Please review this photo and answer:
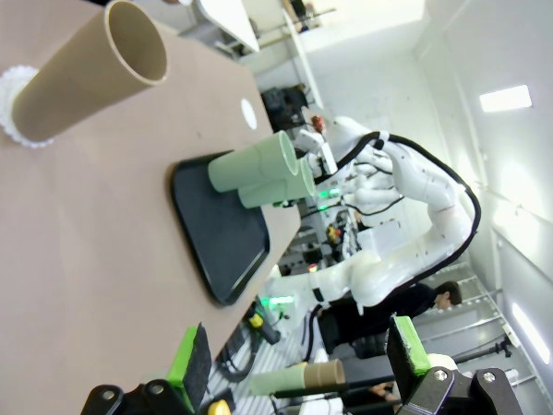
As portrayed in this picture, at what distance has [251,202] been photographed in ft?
2.448

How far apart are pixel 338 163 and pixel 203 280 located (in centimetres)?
48.8

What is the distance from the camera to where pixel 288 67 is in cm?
390.5

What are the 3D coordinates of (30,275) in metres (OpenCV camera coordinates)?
(-0.227, 0.062, 0.247)

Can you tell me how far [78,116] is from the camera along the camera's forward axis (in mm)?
265

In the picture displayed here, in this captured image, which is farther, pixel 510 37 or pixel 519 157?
pixel 519 157

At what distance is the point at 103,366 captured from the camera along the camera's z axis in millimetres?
294

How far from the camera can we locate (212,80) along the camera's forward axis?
791mm

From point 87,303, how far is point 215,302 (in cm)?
26.6

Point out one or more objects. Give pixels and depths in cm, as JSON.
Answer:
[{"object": "tan cup", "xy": [90, 70], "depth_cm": 21.8}]

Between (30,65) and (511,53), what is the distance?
133.03 inches

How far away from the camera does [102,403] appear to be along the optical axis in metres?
0.083

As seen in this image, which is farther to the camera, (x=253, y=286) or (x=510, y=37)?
(x=510, y=37)

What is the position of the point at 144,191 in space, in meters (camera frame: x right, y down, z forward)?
(-0.186, -0.023, 0.449)

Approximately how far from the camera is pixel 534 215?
8.995 feet

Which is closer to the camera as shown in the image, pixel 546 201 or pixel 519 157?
pixel 546 201

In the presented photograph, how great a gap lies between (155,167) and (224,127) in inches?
13.00

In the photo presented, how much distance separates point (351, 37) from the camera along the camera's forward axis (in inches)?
143.73
